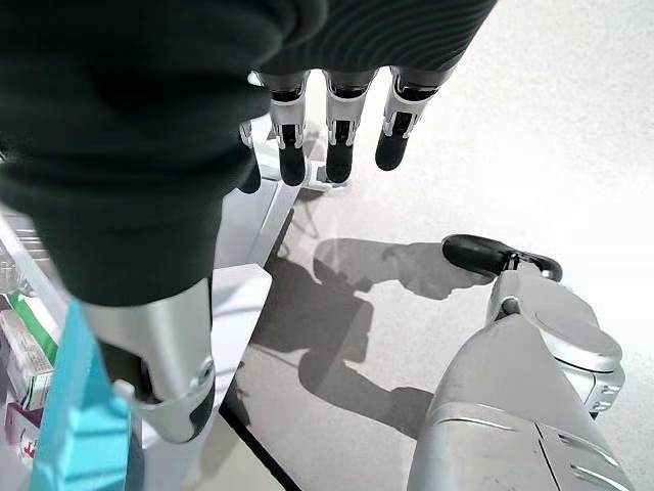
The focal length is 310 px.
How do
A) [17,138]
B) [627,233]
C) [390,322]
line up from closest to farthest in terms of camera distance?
1. [17,138]
2. [627,233]
3. [390,322]

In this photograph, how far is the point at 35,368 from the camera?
37.2 centimetres

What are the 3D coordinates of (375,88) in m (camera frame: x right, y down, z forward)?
(0.121, -0.378, 0.747)

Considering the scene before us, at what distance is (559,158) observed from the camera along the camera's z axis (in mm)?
575

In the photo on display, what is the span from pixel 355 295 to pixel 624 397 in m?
0.526

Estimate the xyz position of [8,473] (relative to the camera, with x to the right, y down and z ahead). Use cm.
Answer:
(-41.2, 29.2, 39.8)

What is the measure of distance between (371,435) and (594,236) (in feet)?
2.110

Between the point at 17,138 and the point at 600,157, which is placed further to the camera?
the point at 600,157

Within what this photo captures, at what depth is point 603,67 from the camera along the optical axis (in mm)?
536

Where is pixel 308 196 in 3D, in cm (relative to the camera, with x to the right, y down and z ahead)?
(-4.4, -13.7, 84.0)

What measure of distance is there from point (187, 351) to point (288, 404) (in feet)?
3.018

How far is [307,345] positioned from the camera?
0.859m

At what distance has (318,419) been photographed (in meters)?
0.852

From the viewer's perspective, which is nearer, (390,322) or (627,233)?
(627,233)

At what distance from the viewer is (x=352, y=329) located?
0.797m

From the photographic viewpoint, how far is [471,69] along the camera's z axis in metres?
0.642

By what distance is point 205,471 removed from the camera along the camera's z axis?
80.4 centimetres

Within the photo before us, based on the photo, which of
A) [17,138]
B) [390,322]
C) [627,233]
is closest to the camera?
[17,138]

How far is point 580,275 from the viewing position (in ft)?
1.867

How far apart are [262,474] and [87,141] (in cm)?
104.5

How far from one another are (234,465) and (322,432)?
254 mm

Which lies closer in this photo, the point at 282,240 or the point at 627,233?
the point at 627,233

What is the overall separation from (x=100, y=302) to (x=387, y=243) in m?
0.710
